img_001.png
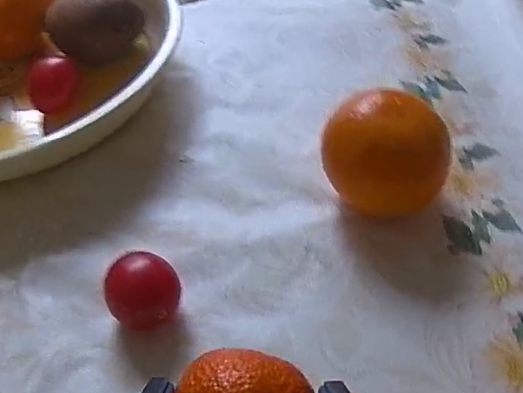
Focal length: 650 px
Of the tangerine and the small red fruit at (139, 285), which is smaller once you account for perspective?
the small red fruit
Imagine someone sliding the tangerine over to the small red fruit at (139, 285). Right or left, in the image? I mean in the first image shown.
left
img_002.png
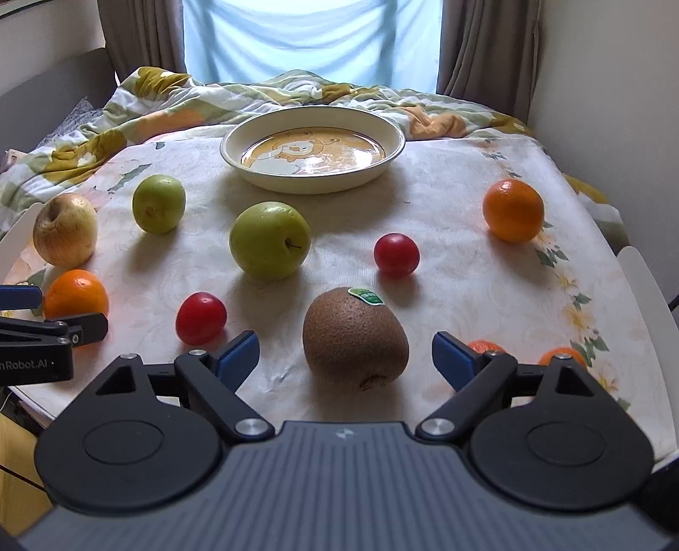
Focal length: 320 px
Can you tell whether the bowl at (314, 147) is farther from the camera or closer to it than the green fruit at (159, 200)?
farther
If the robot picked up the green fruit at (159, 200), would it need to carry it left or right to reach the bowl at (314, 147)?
right
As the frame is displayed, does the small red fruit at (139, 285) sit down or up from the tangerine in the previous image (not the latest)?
down
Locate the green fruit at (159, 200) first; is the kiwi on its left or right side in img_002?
right
